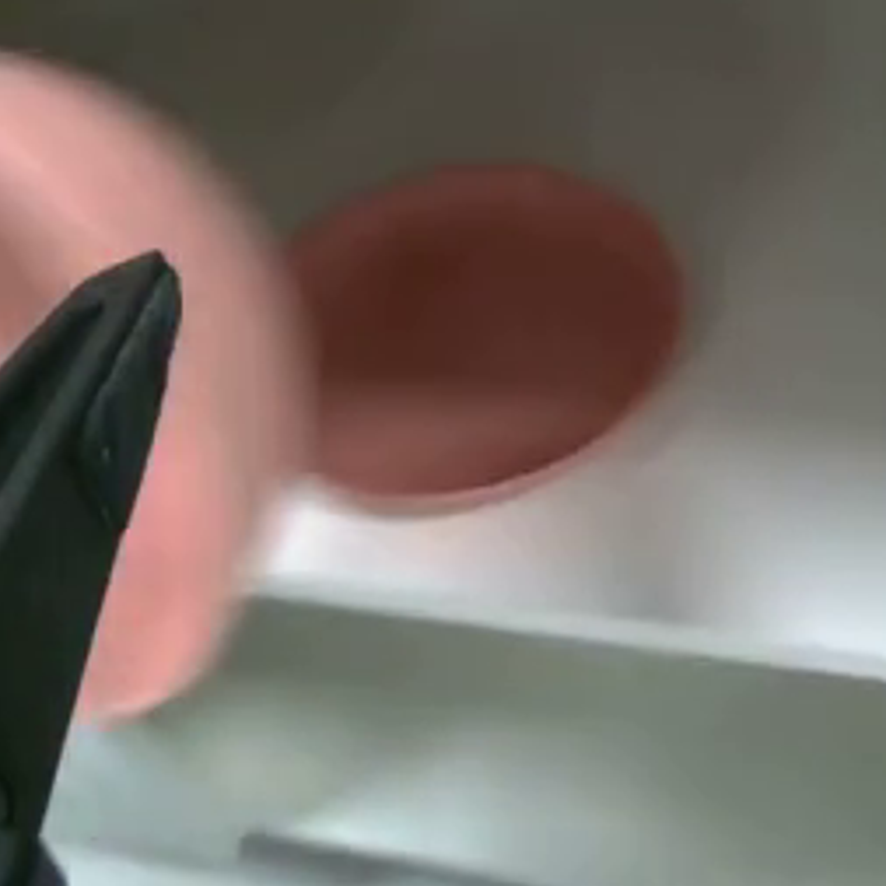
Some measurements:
Q1. depth from camera for the pink bowl at pixel (488, 278)
A1. ~42.9 cm

Q2. The pink bowl at pixel (488, 278) less wide than 5.3 cm?
A2. no

